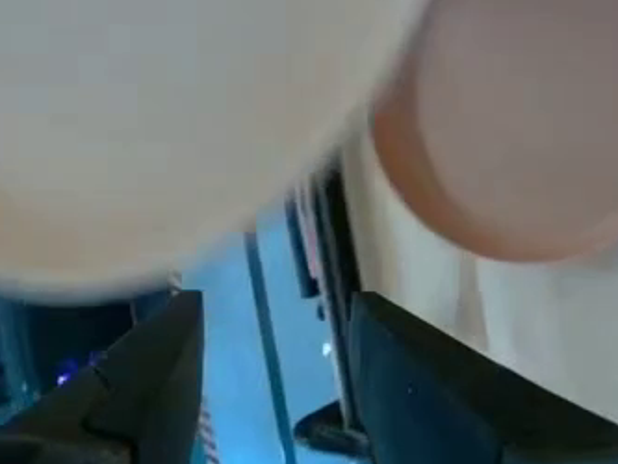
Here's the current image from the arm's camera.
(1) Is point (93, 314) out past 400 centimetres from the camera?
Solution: no
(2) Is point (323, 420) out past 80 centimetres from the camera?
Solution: no
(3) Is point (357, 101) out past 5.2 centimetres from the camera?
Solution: yes
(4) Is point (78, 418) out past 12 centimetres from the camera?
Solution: no
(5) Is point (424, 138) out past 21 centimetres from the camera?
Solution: yes
